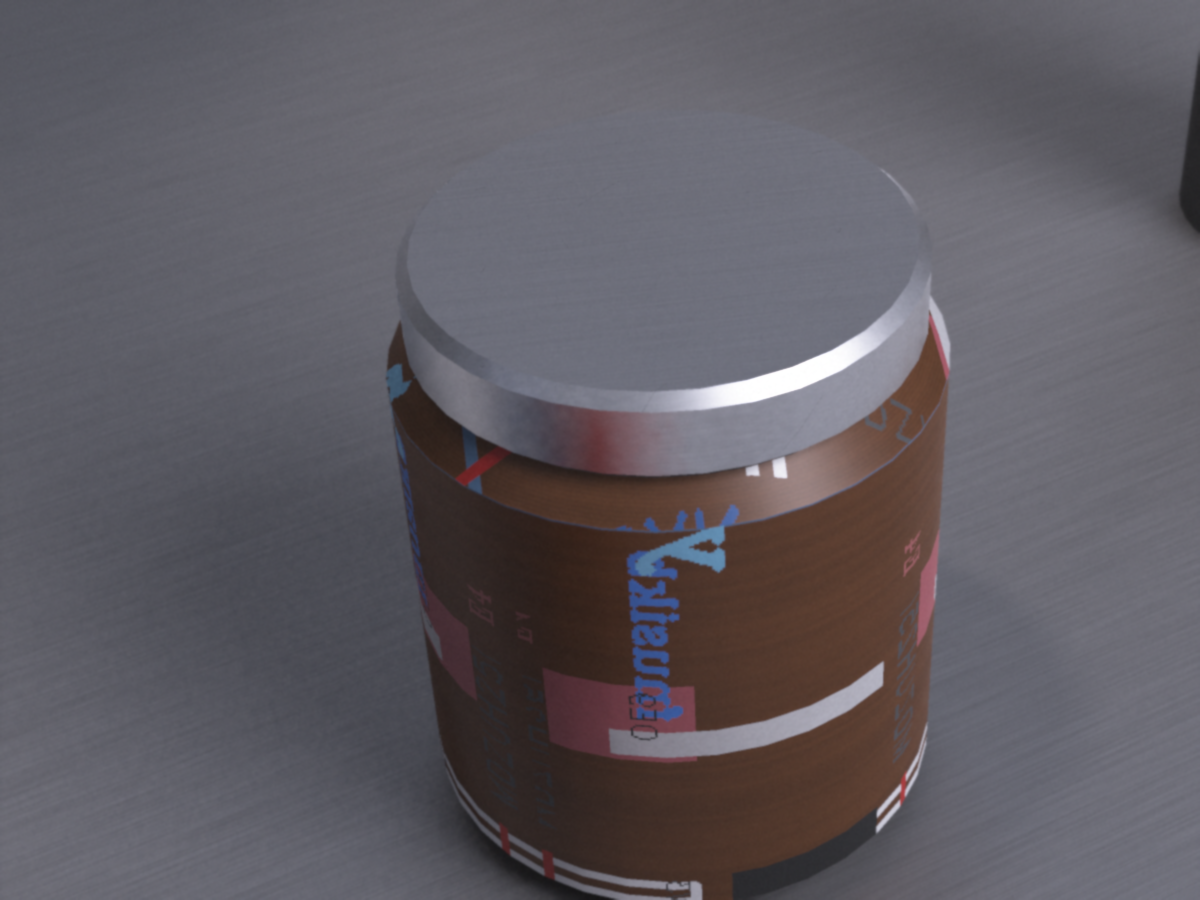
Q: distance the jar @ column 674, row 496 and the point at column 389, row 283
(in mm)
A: About 220 millimeters.
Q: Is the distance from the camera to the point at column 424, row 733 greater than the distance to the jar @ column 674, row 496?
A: Yes.
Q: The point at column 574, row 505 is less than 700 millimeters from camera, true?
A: Yes.
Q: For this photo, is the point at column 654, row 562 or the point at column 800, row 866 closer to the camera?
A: The point at column 654, row 562.
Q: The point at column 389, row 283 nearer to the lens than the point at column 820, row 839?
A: No.
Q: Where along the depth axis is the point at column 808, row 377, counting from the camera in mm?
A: About 280 millimeters.
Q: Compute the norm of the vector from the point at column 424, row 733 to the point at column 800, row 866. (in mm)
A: About 78 millimeters.
